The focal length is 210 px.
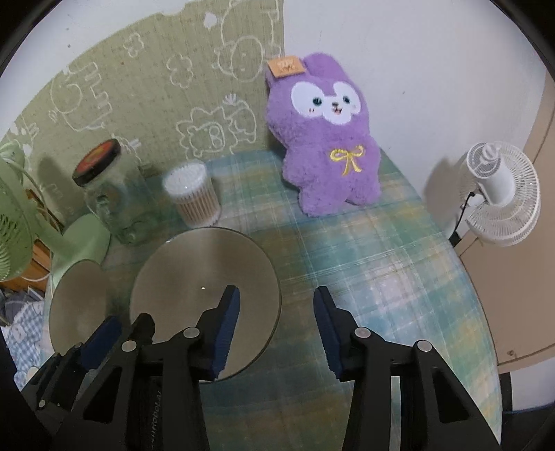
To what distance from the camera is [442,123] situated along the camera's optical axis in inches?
13.13

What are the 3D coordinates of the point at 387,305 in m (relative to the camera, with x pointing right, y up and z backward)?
(0.119, -0.072, -0.197)

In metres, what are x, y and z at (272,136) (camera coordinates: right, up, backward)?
(-0.006, 0.167, -0.326)

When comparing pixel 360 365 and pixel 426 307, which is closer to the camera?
pixel 360 365

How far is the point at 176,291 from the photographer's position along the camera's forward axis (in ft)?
0.575

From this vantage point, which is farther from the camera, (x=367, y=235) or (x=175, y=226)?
(x=175, y=226)

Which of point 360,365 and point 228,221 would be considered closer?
point 360,365

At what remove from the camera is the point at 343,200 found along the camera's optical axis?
0.249 metres

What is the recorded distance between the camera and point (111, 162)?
16.9cm

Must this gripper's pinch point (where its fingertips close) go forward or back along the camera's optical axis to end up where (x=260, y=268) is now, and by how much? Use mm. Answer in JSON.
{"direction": "forward", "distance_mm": 29}

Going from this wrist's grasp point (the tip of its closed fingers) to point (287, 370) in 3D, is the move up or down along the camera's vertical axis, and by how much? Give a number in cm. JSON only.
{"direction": "down", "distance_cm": 8.6}

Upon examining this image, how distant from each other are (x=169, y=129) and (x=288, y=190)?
0.685ft

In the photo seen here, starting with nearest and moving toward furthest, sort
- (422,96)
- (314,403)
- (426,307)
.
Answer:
(314,403)
(426,307)
(422,96)

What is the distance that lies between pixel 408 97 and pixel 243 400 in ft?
1.712

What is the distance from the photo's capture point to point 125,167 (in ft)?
0.633

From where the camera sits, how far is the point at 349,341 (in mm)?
71

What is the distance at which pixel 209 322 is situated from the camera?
8.6 centimetres

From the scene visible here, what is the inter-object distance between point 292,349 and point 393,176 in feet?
0.985

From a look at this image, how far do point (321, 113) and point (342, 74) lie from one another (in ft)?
0.282

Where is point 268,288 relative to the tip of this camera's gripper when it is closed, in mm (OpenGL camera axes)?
(-6, 1, -20)

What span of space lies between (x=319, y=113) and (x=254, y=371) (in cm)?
27.3

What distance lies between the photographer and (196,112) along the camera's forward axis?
26.0 centimetres

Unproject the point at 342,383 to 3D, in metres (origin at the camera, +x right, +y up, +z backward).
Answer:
(0.062, -0.136, -0.159)

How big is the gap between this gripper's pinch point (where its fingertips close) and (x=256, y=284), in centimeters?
3.3

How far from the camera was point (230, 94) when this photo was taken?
0.825 ft

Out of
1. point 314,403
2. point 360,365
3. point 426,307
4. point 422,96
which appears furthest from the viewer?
point 422,96
